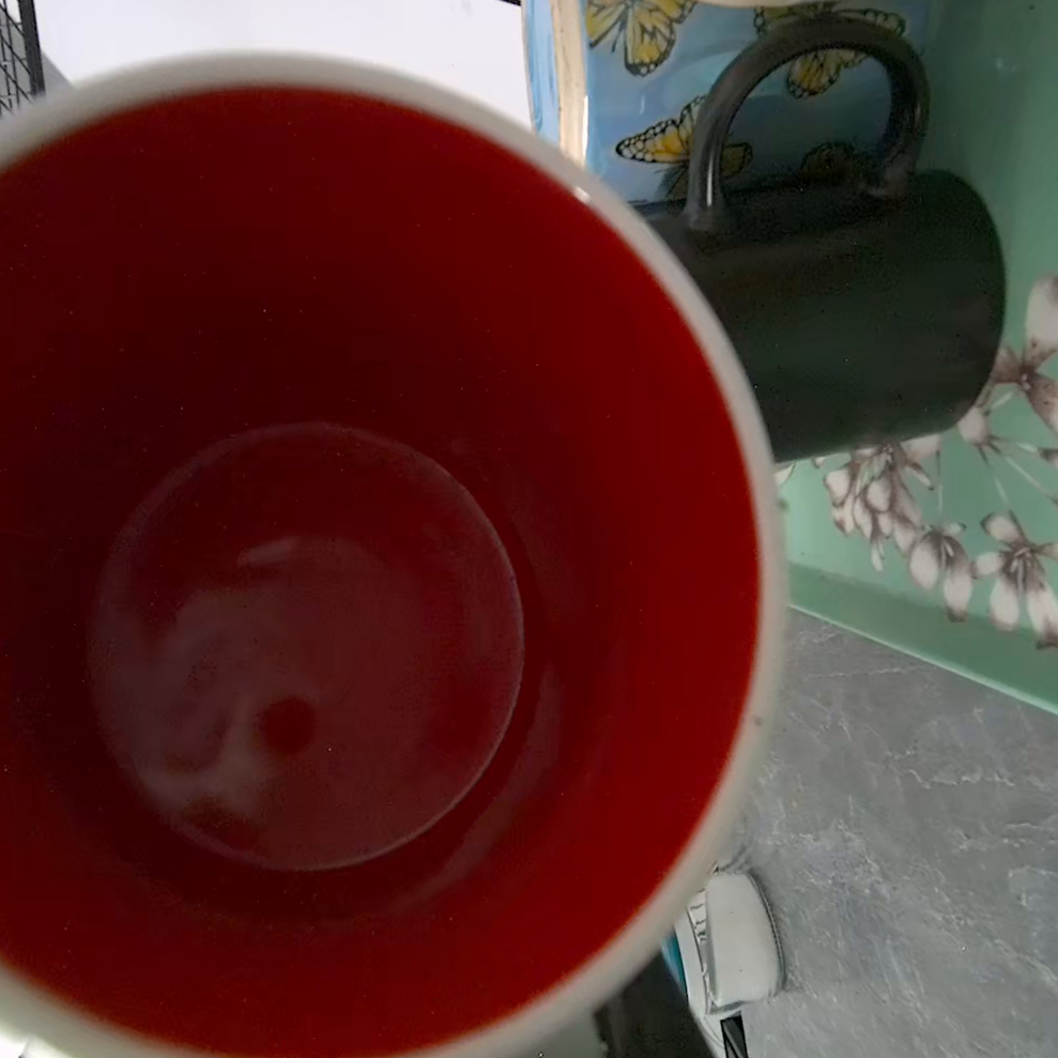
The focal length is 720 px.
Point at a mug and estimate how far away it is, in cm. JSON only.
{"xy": [848, 270], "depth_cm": 20.8}
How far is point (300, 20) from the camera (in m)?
0.422
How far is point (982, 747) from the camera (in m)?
0.260
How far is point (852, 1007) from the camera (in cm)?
40.8
